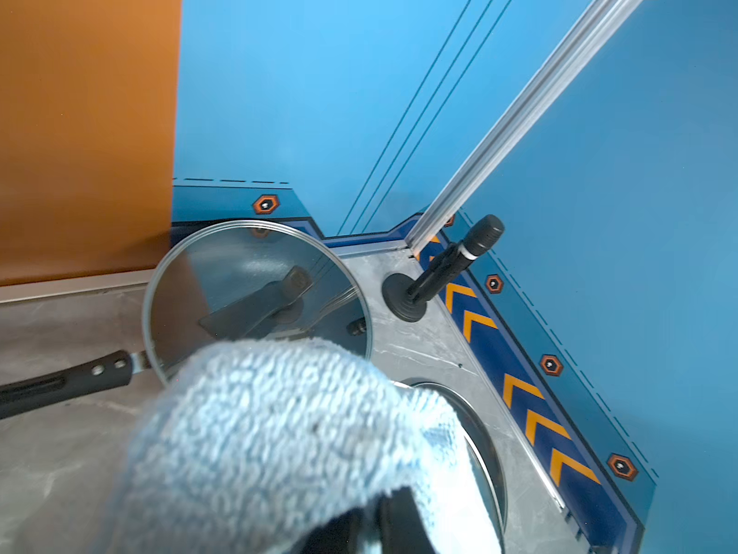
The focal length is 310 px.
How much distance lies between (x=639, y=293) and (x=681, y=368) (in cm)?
12.5

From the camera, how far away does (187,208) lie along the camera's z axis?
44.2 centimetres

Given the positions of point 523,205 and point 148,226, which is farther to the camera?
point 523,205

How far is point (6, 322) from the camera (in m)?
0.36

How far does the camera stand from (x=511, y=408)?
74.5cm

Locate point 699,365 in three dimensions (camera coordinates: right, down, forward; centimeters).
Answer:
(52.3, 13.1, 49.2)

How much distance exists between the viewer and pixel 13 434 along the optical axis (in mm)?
319

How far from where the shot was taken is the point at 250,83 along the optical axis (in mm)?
347

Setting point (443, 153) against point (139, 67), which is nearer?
point (139, 67)

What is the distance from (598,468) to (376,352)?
498 millimetres

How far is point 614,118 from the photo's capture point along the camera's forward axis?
525 mm

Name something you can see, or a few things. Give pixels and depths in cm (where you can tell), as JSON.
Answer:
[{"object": "cloth", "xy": [271, 432], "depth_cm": 6.5}, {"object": "lid", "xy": [232, 268]}]

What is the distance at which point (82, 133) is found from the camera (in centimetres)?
30.6

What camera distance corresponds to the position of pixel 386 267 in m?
0.74

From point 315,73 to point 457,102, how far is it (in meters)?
0.28

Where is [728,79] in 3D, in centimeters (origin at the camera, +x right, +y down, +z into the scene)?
(50.2, -25.8, 42.7)

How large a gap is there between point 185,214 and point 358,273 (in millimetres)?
346

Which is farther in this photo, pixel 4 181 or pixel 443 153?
pixel 443 153
